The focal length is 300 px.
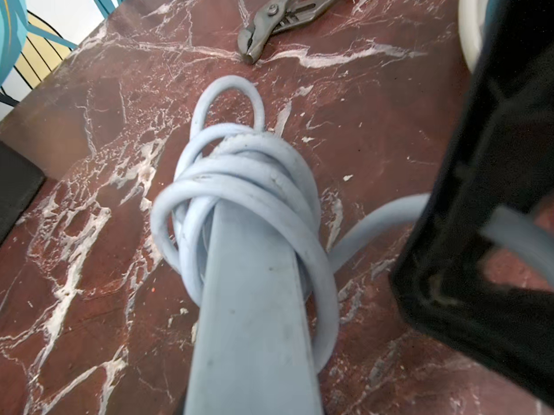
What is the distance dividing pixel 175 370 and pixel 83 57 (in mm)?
380

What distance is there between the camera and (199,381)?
0.196 ft

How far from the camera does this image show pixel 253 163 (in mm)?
105

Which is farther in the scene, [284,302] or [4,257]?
[4,257]

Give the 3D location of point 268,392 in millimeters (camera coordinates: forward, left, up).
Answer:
(59, 2, -35)

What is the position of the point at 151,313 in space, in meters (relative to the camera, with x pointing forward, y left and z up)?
(0.178, 0.079, -0.063)

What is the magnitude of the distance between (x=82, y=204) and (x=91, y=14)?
1.054 feet

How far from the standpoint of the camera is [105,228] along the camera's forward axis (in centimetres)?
22.0

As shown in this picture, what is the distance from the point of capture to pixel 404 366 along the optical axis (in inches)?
5.35

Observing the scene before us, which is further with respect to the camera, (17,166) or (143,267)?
(17,166)

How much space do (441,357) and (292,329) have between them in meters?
0.098

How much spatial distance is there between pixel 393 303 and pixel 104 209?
0.217 metres

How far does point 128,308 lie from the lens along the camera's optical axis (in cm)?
18.3

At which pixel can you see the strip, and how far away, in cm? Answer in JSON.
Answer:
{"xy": [251, 345], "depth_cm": 6.7}

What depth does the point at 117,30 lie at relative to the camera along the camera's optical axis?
1.193ft

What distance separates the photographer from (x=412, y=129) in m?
0.189

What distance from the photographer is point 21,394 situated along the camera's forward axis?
0.175 meters

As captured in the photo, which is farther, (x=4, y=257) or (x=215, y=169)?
(x=4, y=257)
